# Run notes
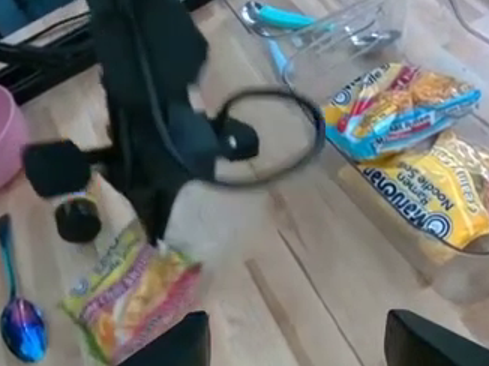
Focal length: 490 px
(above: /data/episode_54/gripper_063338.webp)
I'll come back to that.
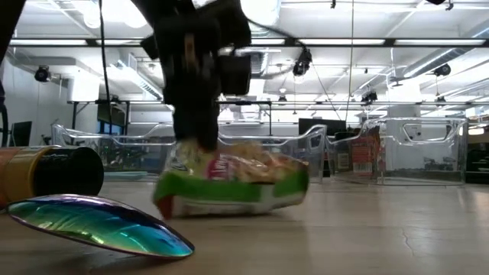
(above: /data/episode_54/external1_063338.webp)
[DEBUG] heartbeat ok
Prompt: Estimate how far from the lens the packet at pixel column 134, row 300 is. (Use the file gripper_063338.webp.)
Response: 43.2 cm.

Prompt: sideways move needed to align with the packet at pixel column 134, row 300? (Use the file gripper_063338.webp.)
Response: Left: 12.5 cm.

